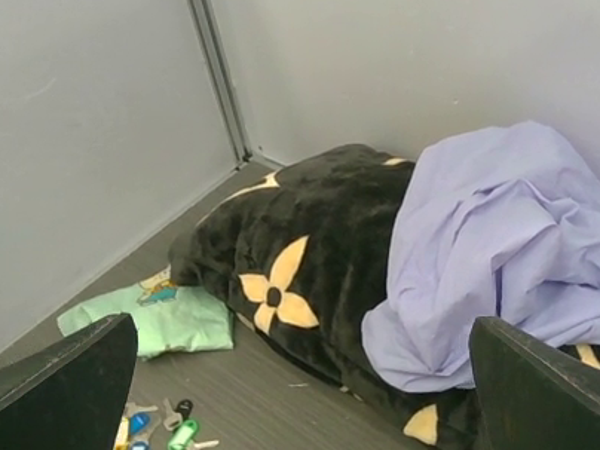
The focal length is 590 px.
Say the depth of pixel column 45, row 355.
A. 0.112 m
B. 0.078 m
A.
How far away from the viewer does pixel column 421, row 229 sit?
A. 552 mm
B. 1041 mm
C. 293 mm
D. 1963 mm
A.
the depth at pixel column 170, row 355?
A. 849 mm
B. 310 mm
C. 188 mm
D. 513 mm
A.
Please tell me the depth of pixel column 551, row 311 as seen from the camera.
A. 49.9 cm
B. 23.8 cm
A.
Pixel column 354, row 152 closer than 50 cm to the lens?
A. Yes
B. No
B.
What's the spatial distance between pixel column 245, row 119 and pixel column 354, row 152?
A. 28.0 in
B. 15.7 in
B.
